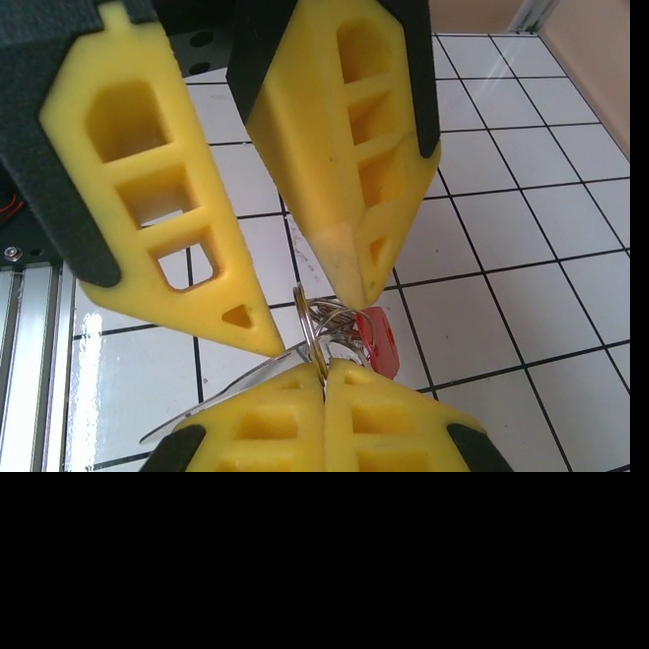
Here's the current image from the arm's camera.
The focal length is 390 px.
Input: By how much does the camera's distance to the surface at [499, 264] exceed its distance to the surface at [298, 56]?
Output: By about 35.4 centimetres.
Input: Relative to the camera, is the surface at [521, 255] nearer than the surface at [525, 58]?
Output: Yes.
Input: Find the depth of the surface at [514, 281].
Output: The camera is 41.8 centimetres from the surface at [514, 281].
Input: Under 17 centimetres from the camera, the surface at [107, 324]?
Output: No.
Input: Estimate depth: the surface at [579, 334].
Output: Depth: 40.0 centimetres.
